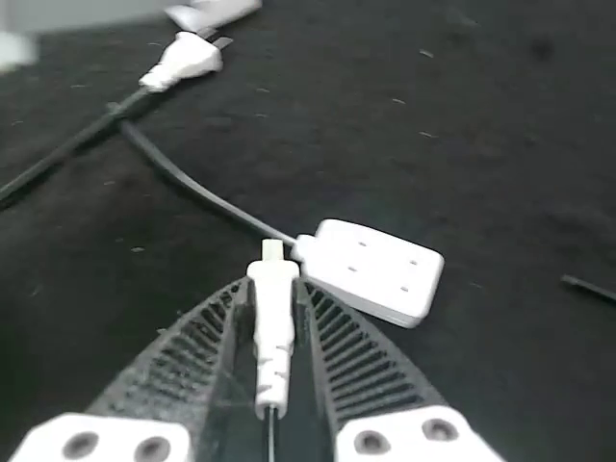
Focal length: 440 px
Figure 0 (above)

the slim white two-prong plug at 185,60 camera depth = 23.0 centimeters.
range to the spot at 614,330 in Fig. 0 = 17.9 centimeters.
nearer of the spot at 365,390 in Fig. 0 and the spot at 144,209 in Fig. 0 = The spot at 365,390 in Fig. 0.
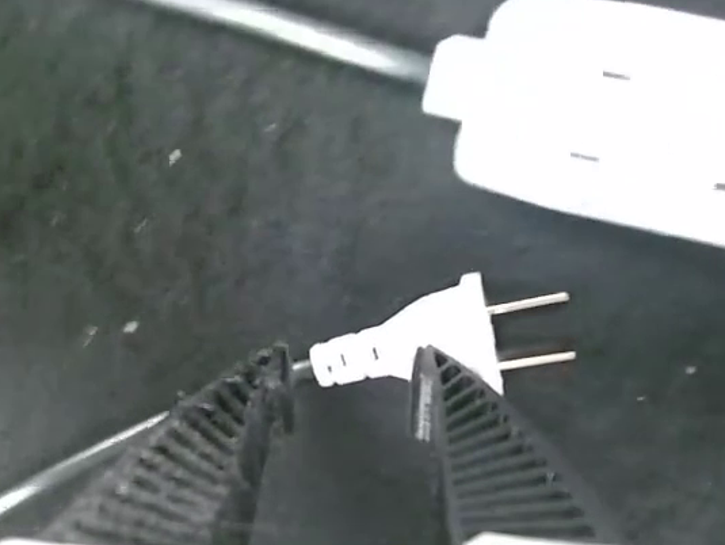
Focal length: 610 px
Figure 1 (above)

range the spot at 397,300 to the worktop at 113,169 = 6.0 centimeters.
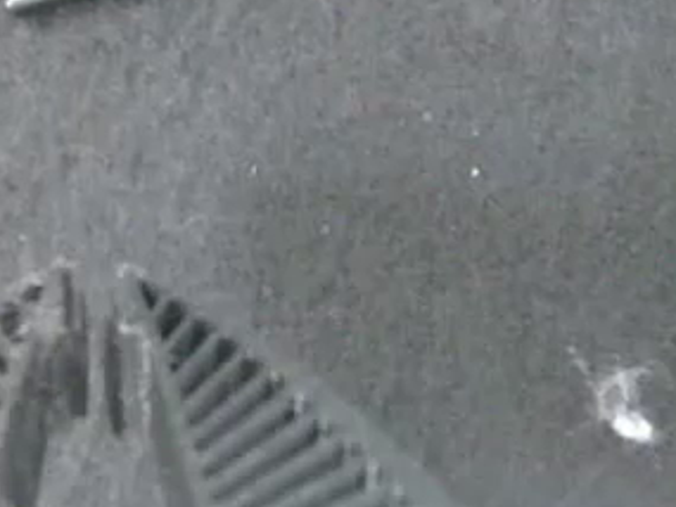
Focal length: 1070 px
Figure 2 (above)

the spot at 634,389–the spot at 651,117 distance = 3.8 centimeters.
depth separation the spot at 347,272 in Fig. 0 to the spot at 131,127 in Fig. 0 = 4.6 centimeters.
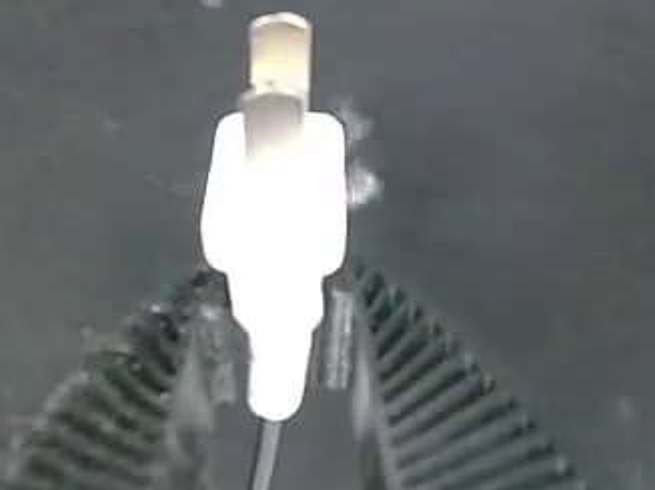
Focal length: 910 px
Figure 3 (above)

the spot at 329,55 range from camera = 15.1 centimeters.
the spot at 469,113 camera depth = 16.0 centimeters.
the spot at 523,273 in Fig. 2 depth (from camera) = 15.7 centimeters.
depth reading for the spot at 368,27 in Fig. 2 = 15.6 centimeters.
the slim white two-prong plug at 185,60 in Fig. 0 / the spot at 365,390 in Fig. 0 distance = 20.1 centimeters.
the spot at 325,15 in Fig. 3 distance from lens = 14.8 centimeters.
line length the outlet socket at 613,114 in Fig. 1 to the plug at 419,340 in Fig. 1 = 5.4 centimeters.
